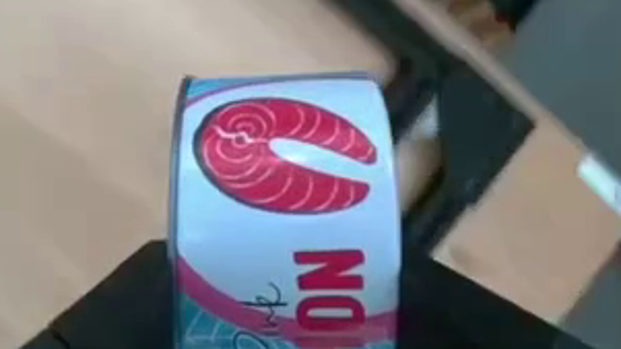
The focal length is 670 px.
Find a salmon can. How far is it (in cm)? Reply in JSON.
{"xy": [285, 228], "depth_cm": 9.3}
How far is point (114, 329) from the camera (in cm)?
7.0
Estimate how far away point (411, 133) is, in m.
0.36
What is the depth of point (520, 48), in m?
1.33
